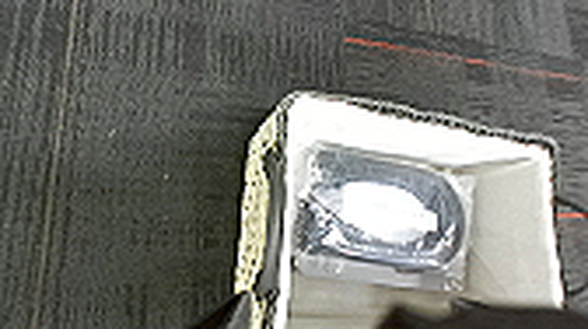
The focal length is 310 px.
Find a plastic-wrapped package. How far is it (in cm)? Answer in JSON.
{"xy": [383, 218], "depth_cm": 45.3}
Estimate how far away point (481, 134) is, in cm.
39.5
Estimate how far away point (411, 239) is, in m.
0.45
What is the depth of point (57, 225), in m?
0.39
